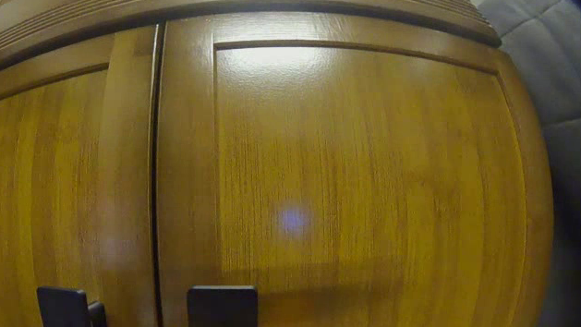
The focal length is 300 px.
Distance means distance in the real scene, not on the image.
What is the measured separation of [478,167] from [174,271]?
0.624ft

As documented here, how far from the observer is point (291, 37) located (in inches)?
6.67

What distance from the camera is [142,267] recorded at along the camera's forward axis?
13.1 cm

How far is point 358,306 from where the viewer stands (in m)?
0.137

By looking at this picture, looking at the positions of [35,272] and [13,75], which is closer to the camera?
[35,272]

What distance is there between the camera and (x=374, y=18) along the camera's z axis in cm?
18.4

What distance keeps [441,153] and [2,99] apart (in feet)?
0.994

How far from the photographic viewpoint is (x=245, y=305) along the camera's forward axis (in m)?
0.108

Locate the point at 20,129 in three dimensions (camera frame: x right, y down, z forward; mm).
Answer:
(-174, -39, 139)

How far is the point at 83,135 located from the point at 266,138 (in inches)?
4.19

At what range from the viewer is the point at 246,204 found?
14.1 cm

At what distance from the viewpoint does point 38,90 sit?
146mm

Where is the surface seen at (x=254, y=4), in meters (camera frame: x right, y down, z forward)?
(-0.016, -0.125, 0.176)

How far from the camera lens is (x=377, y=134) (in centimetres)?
15.7

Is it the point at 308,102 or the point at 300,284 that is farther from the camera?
the point at 308,102

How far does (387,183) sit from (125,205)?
0.139 meters

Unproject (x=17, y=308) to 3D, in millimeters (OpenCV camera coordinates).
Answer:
(-178, 99, 110)

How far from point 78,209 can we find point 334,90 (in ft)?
0.531

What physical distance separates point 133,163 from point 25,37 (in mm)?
184

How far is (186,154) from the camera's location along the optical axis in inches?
5.68
